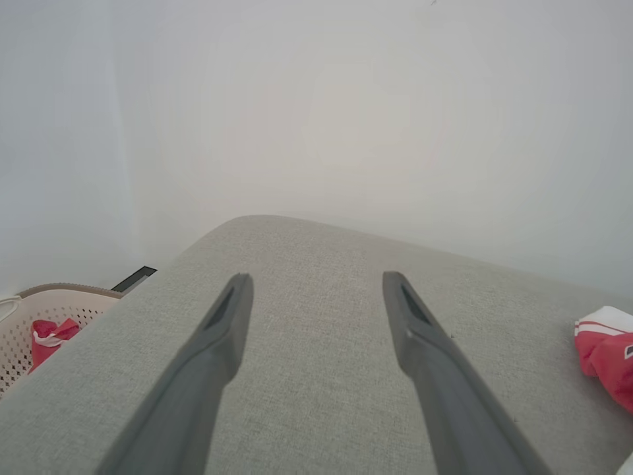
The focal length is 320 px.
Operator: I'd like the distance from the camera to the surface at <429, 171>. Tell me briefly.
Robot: It's about 56.8 cm away.
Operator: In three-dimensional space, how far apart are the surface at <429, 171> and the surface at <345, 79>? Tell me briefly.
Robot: Roughly 21.6 cm.
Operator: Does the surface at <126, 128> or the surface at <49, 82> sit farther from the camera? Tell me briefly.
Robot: The surface at <126, 128> is further away.
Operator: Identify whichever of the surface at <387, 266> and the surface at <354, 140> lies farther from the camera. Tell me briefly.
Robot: I think the surface at <354, 140>.
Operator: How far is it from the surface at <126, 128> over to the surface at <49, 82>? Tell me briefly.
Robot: Estimated: 16.6 cm.
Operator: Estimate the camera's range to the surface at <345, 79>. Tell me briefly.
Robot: About 52.9 cm from the camera.
